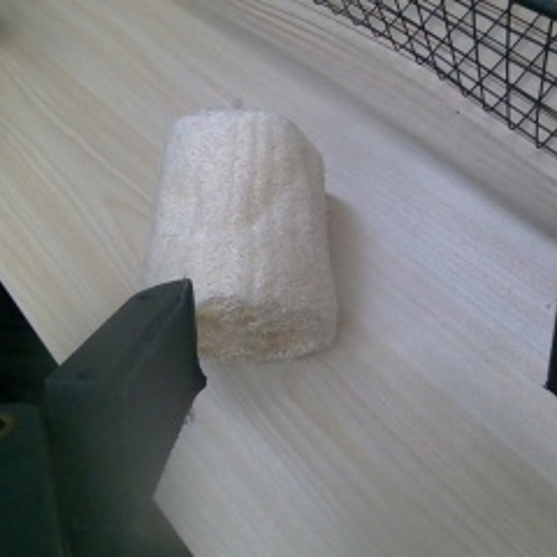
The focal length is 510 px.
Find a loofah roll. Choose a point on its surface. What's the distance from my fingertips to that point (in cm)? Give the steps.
Where the fingertips would meet: at (368, 307), depth: about 11.2 cm
Loofah roll: at (249, 233), depth: about 15.6 cm
Ahead = object depth - fingertip depth = 15.6 - 11.2 = 4.4 cm
Right of the fingertips: about -3.3 cm
Down from the fingertips: about -2.0 cm
Straight-line distance = sqrt(ahead^2 + right^2 + down^2) = sqrt(4.4^2 + (-3.3)^2 + (-2.0)^2) = 5.9 cm
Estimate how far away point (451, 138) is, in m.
0.205
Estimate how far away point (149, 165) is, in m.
0.255
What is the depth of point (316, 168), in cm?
18.4
